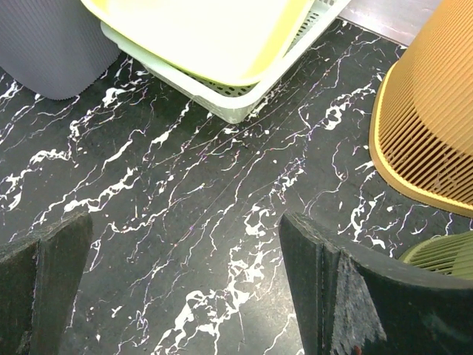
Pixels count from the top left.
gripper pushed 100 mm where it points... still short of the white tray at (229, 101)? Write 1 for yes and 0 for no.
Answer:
1
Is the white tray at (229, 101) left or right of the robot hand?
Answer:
I'm going with right.
